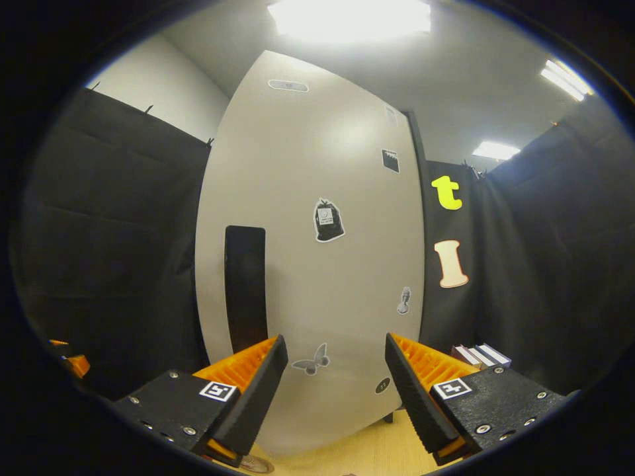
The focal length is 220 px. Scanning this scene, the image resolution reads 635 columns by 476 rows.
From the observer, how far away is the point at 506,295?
0.653 m

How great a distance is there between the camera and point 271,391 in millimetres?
94

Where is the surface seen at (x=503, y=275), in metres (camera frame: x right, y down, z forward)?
(0.870, 0.197, 0.709)

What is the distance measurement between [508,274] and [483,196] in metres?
0.549

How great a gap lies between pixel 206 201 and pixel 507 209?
119.6 cm

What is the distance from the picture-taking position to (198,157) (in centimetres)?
144.9

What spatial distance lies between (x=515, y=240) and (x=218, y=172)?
111.8 centimetres

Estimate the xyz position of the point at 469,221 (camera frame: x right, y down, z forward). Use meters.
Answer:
(0.874, -0.118, 1.000)

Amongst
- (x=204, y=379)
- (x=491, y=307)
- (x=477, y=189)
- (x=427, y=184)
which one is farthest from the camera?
(x=477, y=189)

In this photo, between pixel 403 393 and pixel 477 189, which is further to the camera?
pixel 477 189

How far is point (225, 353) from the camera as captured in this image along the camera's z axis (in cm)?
14.2

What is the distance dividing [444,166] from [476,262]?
728 millimetres

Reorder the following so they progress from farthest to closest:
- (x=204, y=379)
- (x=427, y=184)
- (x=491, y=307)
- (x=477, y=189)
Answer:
(x=477, y=189)
(x=491, y=307)
(x=427, y=184)
(x=204, y=379)

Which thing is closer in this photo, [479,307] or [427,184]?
[427,184]

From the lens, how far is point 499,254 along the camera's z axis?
2.518ft

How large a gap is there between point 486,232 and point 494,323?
21.59 inches

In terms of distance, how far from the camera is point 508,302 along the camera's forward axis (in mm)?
621

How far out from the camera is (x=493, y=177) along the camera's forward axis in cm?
85.3

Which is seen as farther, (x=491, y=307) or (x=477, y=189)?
(x=477, y=189)

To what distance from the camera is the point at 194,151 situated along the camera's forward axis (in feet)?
4.603

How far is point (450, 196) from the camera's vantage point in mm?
1076

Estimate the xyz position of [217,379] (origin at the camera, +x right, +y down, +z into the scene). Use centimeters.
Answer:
(-5.4, 8.1, 7.7)

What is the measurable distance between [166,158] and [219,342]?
1575 millimetres
